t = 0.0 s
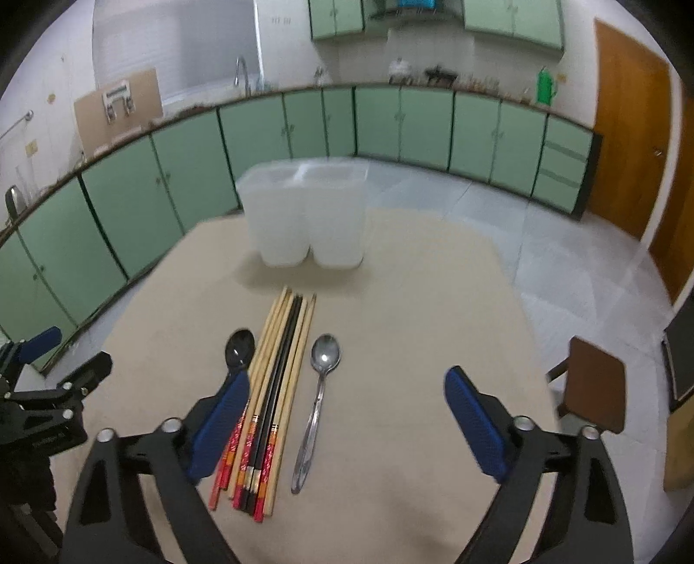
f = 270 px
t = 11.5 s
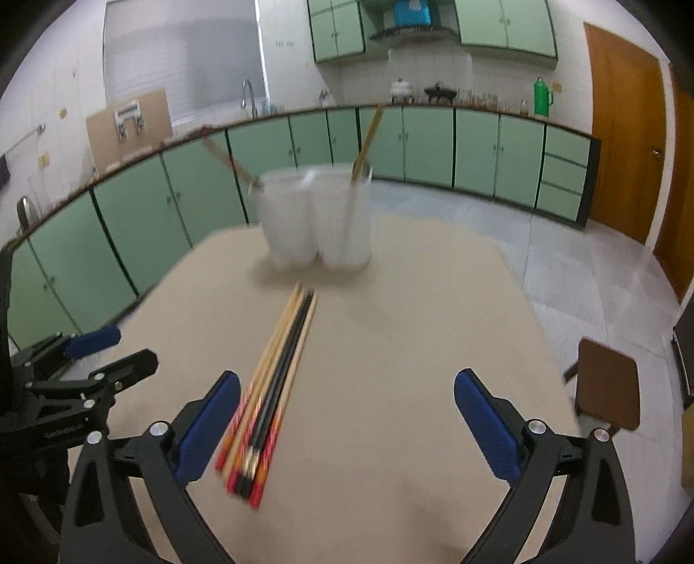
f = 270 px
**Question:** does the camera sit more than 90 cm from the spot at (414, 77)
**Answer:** Yep.

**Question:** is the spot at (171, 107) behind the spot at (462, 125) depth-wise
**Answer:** Nope.

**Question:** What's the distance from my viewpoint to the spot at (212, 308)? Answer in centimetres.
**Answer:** 31.5 cm.

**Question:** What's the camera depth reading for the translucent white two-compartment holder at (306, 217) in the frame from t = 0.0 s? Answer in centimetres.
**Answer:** It's 28.0 cm away.

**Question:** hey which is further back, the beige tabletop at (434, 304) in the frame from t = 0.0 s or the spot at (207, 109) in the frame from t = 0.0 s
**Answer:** That's the spot at (207, 109) in the frame from t = 0.0 s.

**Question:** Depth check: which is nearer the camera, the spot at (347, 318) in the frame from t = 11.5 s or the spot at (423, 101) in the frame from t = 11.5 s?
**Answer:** The spot at (347, 318) in the frame from t = 11.5 s is the nearer one.

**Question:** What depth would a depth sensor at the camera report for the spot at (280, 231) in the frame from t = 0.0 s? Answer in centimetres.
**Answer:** Roughly 29.2 cm from the viewpoint.

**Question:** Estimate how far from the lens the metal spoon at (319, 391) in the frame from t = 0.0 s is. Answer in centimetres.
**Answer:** About 21.1 cm.

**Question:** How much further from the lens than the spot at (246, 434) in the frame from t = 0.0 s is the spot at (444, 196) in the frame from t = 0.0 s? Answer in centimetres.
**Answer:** Around 146.9 cm, I think.

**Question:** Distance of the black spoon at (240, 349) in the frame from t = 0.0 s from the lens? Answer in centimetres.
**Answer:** Looks like 23.8 cm.

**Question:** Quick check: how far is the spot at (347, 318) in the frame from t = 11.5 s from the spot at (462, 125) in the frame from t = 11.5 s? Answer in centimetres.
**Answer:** About 209.7 cm apart.

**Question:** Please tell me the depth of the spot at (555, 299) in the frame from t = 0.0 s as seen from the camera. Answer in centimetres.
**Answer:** I'd say 92.1 cm.

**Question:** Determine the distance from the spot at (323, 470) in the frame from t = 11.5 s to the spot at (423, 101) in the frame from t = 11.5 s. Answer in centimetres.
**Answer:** About 291.8 cm apart.

